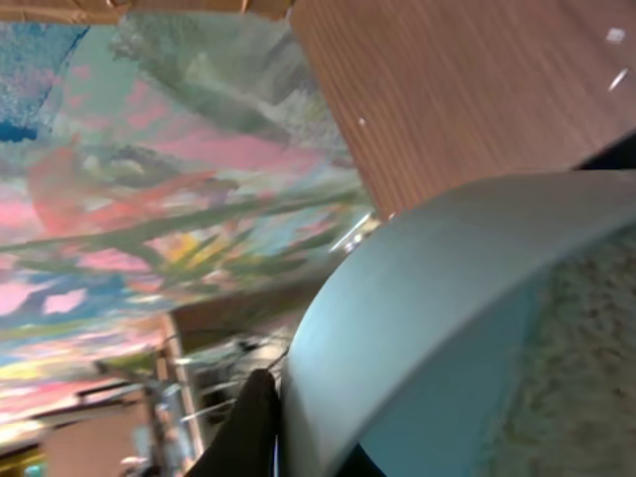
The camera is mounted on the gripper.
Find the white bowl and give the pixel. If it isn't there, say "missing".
427,305
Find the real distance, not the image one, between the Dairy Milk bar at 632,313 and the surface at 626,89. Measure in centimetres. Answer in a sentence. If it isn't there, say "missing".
missing
